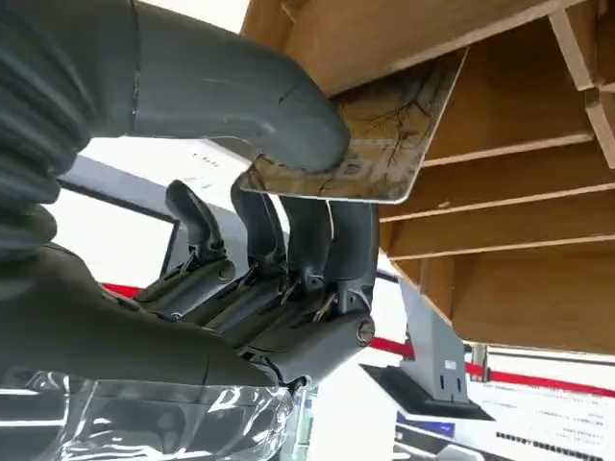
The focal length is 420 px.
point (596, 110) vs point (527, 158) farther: point (527, 158)
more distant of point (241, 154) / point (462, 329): point (241, 154)
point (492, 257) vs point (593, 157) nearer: point (593, 157)
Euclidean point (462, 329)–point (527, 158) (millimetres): 105
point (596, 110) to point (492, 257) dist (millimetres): 127
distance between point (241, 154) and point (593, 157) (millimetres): 254
